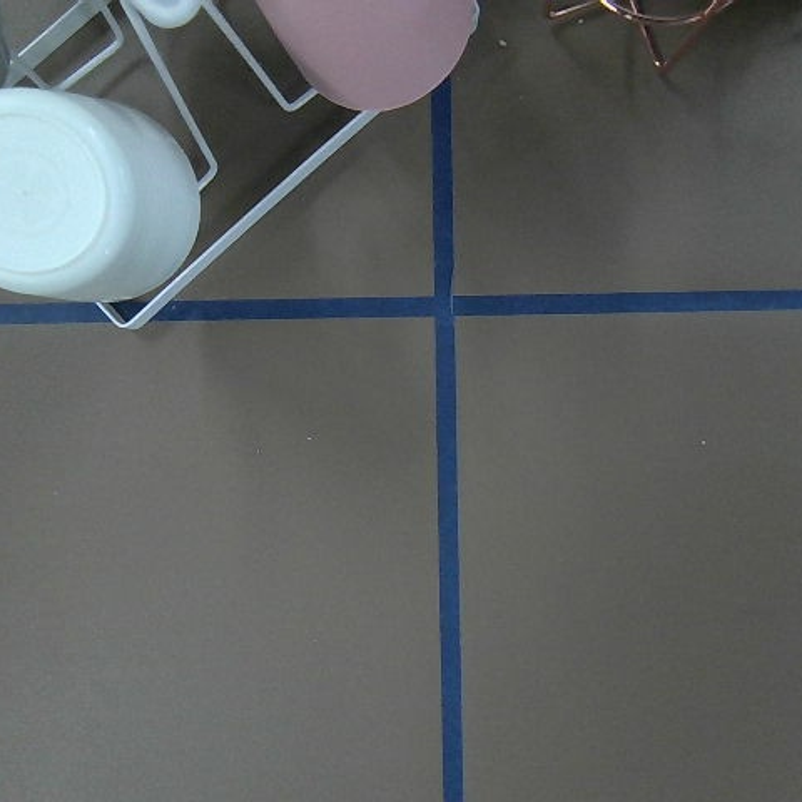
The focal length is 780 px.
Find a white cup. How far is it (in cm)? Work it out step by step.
Location: (62, 196)
Opposite edges: (46, 296), (75, 96)
Size in the image = sqrt((75 - 46)^2 + (296 - 96)^2) = 202 px
Physical size: about 5.7 cm
Depth = focal length * physical size / size in the image = 780 * 5.7 / 202 = 22.0 cm
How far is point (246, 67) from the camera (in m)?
0.373
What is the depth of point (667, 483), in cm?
37.9
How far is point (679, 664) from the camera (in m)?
0.382
